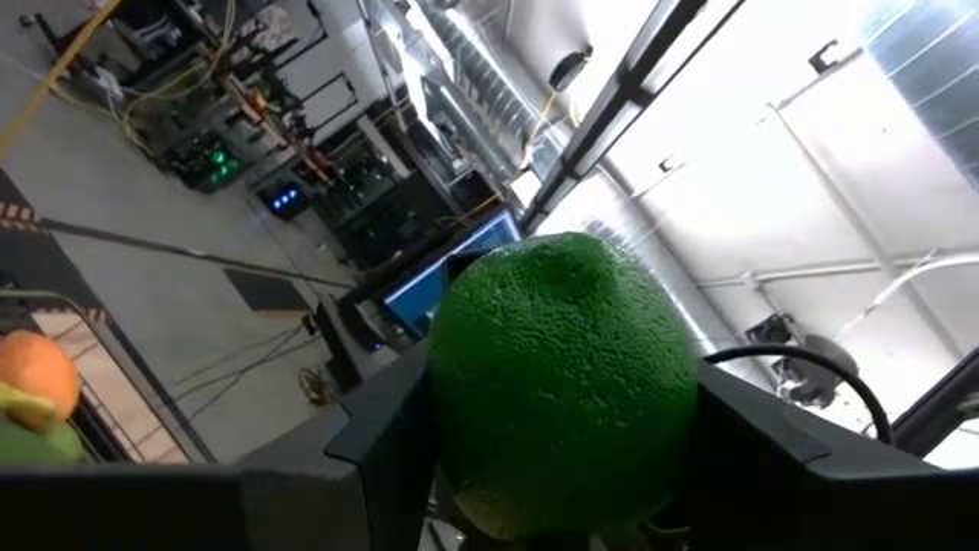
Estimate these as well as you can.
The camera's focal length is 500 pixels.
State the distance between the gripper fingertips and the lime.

3.1 centimeters

